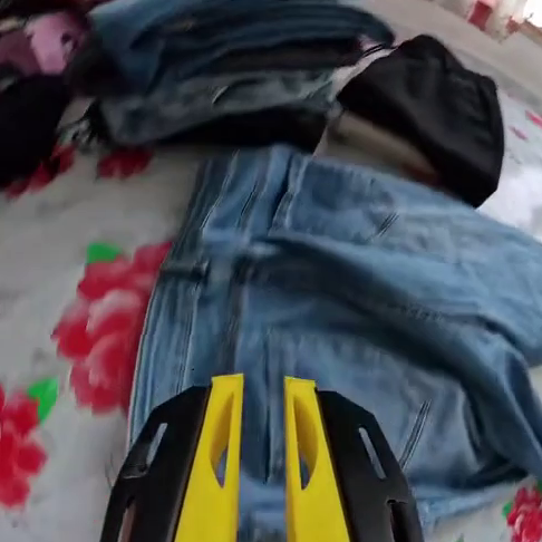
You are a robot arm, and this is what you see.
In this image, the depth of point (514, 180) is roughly 639mm.
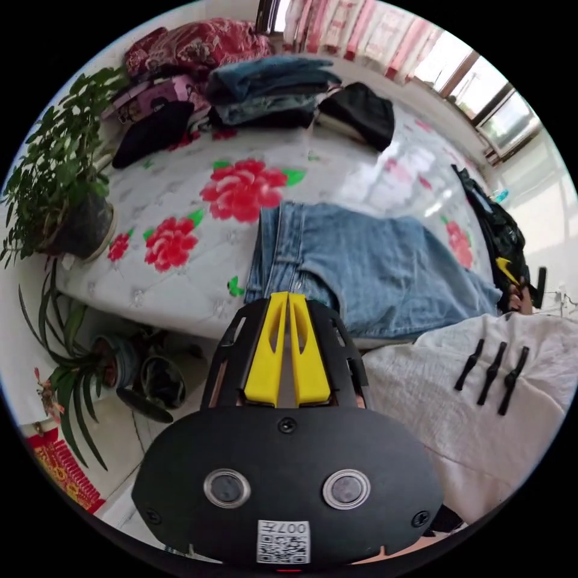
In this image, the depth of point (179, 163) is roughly 336mm.
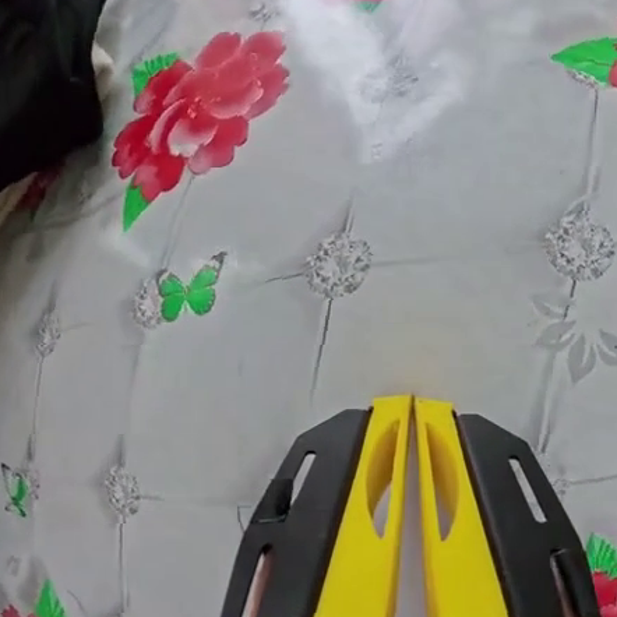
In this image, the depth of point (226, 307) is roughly 227mm.
